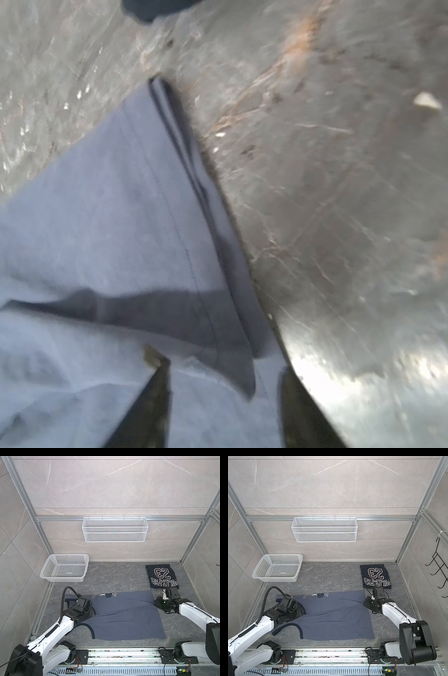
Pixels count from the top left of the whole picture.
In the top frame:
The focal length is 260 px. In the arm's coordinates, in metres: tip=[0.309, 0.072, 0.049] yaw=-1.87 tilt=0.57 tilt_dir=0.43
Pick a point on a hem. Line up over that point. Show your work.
Hem: at (191, 200)
Going straight down, the gripper lands at: (255, 333)
Gap right in the picture ≈ -0.034 m
Gap up in the picture ≈ 0.063 m
Picture right, in the arm's axes = (cos(yaw), sin(yaw)) = (cos(-1.87), sin(-1.87)) = (-0.295, -0.956)
Picture up, in the arm's axes = (-sin(yaw), cos(yaw)) = (0.956, -0.295)
Move = gap right · picture right + gap up · picture up = -0.034 · (-0.295, -0.956) + 0.063 · (0.956, -0.295) = (0.070, 0.014) m
Goal = tip + move = (0.309, 0.072) + (0.070, 0.014) = (0.379, 0.086) m
Distance to move = √(0.070² + 0.014²) = 0.071 m
Already lined up (within 0.02 m)? 0.071 ≥ 0.02, so no
